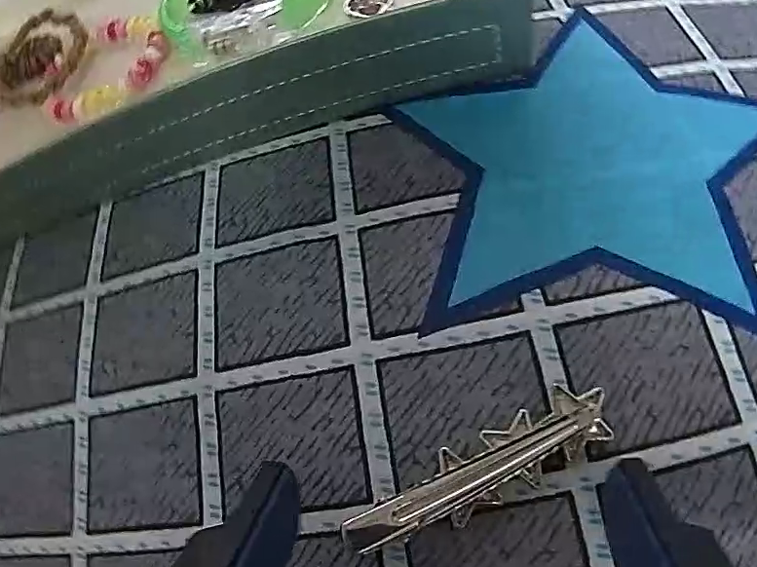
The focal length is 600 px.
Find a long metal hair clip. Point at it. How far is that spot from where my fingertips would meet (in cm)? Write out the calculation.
Where the fingertips would meet: at (453, 487), depth ≈ 12.9 cm
Long metal hair clip: at (462, 485), depth ≈ 12.1 cm
Ahead = object depth - fingertip depth = 12.1 - 12.9 = -0.8 cm
Right of the fingertips ≈ 0.2 cm
Down from the fingertips ≈ -0.3 cm
Total distance = √(ahead² + right² + down²) = √((-0.8)² + 0.2² + (-0.3)²) = 0.9 cm
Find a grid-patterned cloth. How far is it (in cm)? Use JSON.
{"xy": [23, 437], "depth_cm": 14.5}
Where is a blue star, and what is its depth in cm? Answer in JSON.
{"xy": [586, 160], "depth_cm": 16.3}
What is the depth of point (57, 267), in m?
0.172
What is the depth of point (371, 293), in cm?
15.1
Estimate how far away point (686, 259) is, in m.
0.145
